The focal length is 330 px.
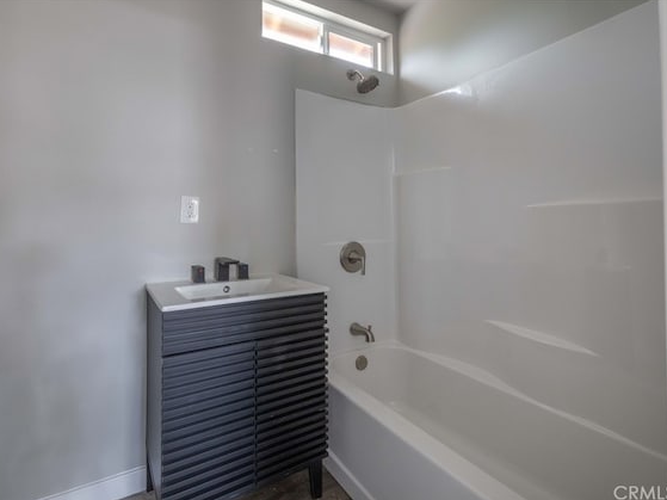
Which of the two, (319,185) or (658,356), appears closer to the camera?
(658,356)

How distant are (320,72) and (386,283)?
4.74 feet

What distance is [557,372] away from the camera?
149 cm

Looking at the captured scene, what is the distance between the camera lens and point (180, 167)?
1.61 m

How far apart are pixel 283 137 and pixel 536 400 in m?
1.87

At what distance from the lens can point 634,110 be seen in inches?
50.1

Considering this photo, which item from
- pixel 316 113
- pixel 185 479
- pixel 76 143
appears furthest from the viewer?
pixel 316 113

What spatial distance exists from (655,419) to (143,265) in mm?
2142

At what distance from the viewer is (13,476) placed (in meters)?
1.27

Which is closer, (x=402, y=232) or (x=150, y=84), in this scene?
(x=150, y=84)

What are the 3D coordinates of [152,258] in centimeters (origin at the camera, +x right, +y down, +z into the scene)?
(-88, 4, 154)

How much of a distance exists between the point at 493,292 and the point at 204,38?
2.01m

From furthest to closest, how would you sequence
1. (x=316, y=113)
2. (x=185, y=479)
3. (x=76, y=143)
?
1. (x=316, y=113)
2. (x=76, y=143)
3. (x=185, y=479)

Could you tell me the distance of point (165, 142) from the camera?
1564 millimetres

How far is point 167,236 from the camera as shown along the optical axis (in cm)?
158

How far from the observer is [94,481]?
4.65 feet

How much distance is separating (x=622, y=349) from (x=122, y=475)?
86.6 inches

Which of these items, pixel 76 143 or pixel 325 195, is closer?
pixel 76 143

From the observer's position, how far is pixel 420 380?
2.06m

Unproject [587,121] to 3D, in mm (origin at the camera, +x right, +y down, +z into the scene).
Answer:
(1040, -530, 1395)

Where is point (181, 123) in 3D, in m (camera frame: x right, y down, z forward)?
(-0.77, -0.64, 1.60)

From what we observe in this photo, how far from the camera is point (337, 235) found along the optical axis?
2.11 meters

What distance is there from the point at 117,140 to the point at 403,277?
1820 millimetres
